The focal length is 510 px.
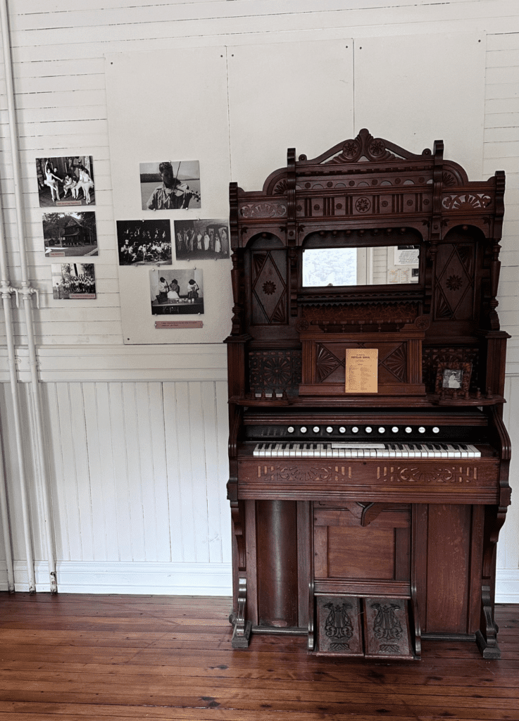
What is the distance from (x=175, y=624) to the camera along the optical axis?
2.87m

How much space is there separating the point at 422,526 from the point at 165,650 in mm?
1469

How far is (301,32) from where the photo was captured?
2.76 m

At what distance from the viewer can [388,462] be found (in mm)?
2400

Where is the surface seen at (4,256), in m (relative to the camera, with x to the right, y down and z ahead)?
(-1.51, -0.62, 3.05)

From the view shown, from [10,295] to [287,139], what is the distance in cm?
187

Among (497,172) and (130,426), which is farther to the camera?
(130,426)

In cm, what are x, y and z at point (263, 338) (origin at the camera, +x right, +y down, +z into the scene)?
(2, -12, 278)

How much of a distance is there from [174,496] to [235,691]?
1.13 metres

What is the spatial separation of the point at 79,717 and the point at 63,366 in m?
1.81

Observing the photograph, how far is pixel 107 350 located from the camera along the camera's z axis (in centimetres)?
311

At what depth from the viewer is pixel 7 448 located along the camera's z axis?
322 cm

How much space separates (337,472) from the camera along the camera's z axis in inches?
95.6

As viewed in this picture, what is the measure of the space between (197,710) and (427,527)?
4.49ft

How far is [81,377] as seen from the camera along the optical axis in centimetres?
314

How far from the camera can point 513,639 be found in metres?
2.67

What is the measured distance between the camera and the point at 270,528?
8.89ft

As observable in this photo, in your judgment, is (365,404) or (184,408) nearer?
(365,404)

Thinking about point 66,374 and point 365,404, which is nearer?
point 365,404

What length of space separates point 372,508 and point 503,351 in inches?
39.2

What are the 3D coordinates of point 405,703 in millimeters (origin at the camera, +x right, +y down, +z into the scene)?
(639, 1497, 2240)
